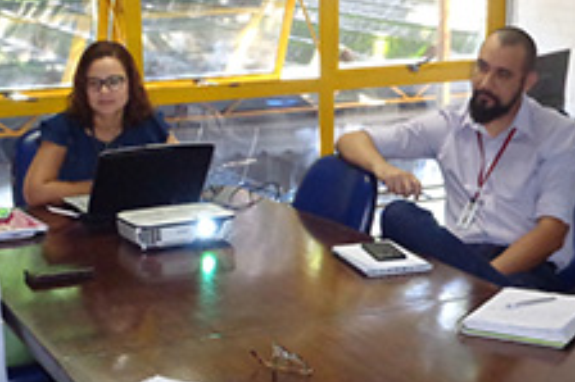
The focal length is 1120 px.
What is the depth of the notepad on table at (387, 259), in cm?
308.4
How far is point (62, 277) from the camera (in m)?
3.072
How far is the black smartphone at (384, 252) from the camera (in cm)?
314.1
